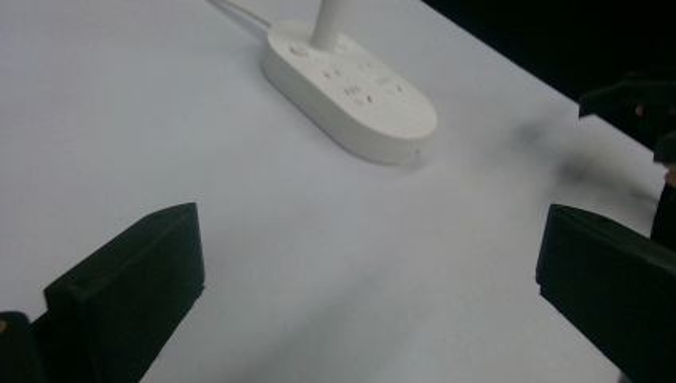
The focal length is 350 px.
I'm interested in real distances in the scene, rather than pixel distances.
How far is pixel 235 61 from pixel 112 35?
98 millimetres

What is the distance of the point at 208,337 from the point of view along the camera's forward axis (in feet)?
0.530

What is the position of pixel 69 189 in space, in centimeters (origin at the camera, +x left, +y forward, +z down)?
(14.6, 18.7, -0.2)

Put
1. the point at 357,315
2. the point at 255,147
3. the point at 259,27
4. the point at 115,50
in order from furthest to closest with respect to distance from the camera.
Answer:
the point at 259,27
the point at 115,50
the point at 255,147
the point at 357,315

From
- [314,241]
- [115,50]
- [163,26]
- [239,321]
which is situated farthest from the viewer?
[163,26]

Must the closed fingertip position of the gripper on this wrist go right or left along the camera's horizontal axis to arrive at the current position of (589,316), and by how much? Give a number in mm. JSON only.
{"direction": "right", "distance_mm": 45}

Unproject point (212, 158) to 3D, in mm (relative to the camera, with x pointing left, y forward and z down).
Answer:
(84, 232, -22)

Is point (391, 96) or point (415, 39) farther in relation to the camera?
point (415, 39)

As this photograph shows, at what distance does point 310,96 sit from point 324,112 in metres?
0.019

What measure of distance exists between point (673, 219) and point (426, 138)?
32.3cm

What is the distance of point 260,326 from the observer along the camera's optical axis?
0.564ft

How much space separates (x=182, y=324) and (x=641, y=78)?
44.3 centimetres

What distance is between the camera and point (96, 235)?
0.175 m

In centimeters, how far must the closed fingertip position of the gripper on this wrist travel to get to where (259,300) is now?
9.7

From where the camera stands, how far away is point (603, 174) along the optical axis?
399 mm

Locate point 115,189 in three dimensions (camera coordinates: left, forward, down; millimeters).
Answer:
(127, 195, -2)

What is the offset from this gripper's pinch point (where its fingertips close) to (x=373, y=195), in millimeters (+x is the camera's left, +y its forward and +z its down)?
(-17, 144, -5)

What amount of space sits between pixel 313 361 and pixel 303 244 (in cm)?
6.6

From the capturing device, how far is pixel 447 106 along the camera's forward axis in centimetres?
38.7

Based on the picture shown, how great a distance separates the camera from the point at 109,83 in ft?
0.808

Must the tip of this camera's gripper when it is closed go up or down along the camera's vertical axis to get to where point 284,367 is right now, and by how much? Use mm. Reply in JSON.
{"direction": "down", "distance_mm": 76}

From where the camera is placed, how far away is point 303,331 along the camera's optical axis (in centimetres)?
17.7

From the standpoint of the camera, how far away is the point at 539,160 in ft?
1.227

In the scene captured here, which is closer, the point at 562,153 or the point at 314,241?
the point at 314,241

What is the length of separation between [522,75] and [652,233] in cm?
28.7

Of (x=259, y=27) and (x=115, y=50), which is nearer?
(x=115, y=50)

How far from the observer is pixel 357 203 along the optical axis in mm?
247
